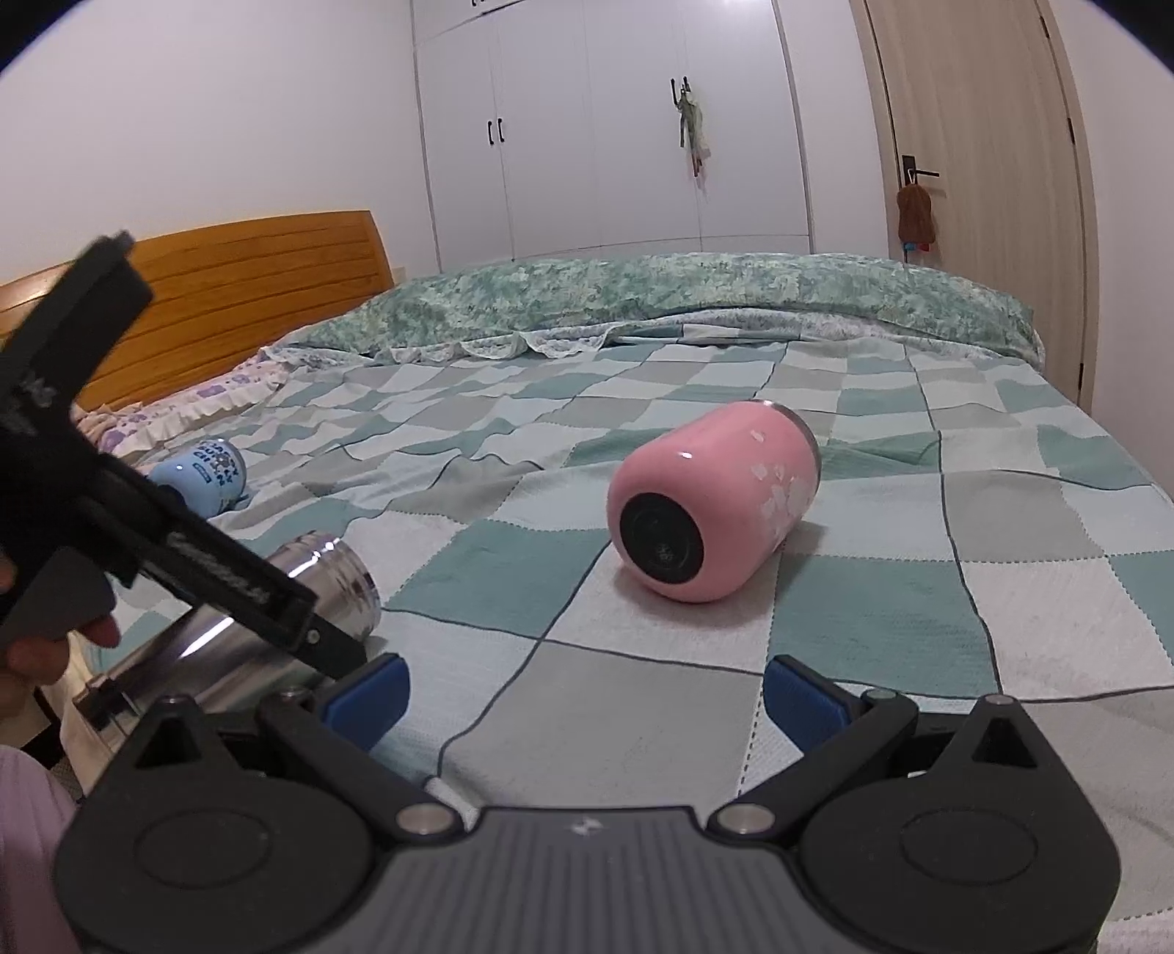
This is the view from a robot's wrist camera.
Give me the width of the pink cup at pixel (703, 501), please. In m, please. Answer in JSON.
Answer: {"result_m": 0.076}
